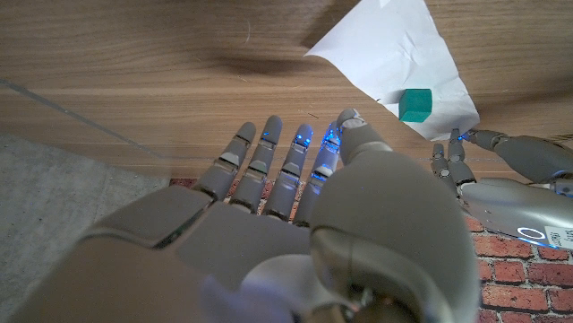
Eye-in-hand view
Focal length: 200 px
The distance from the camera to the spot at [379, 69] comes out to 20.3 centimeters.
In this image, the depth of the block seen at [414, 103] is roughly 22.5 centimeters.
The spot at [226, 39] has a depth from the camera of 17.9 centimeters.
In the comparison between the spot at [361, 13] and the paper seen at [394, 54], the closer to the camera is the spot at [361, 13].
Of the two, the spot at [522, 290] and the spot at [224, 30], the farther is the spot at [522, 290].
